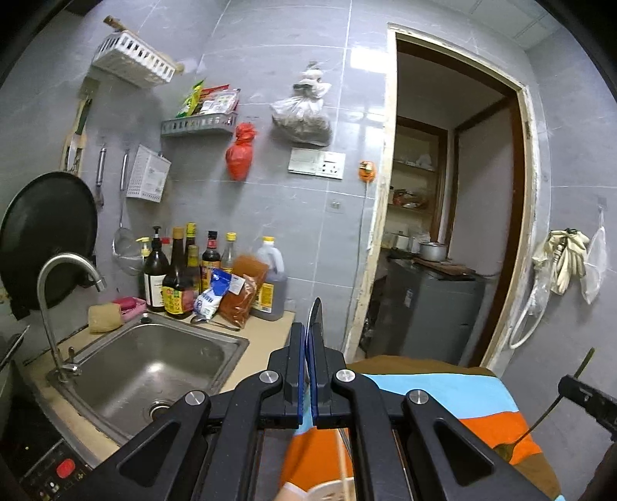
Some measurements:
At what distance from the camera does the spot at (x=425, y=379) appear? Close to 46.9 centimetres.
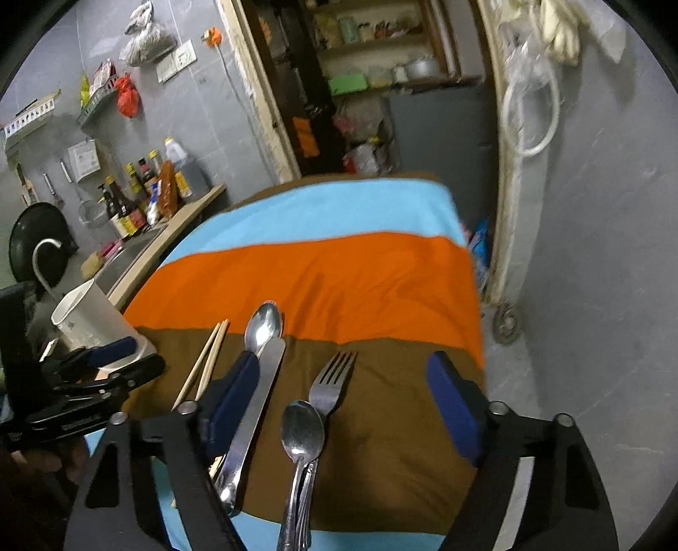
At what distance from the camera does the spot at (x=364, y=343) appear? Close to 22.0 centimetres.
